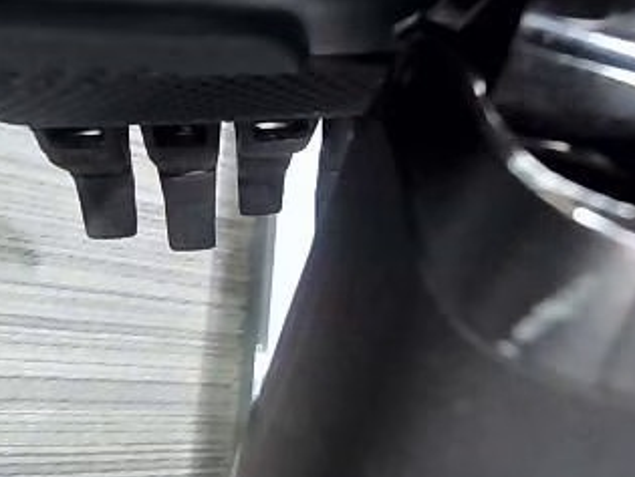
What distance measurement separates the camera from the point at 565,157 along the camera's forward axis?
0.203 feet

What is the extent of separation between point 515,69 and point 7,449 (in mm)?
633

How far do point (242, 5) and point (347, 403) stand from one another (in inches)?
1.70

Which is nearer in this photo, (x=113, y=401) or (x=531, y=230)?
(x=531, y=230)

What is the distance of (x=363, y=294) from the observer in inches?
2.56

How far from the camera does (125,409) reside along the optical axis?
645mm

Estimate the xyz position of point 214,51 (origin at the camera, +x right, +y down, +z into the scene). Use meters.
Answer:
(-0.012, -0.021, 0.068)

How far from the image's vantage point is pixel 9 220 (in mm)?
574

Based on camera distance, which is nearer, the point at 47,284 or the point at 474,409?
the point at 474,409

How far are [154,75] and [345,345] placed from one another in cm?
4.6

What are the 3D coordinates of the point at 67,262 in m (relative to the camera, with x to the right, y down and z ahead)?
(-0.254, 0.025, 0.605)

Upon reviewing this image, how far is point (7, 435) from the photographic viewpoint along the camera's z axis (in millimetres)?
569

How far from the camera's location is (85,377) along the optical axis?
0.615 meters

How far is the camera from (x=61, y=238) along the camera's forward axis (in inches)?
23.76

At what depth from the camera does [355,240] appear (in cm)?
6.7

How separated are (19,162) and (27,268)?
10.6 cm

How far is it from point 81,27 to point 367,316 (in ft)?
0.139

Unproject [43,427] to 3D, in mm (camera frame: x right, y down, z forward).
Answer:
(-265, 182, 590)

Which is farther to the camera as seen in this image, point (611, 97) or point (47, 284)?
point (47, 284)

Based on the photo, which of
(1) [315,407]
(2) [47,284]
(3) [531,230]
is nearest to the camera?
(3) [531,230]

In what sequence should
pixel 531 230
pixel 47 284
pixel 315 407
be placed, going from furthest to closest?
pixel 47 284
pixel 315 407
pixel 531 230

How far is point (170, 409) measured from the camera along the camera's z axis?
0.681m
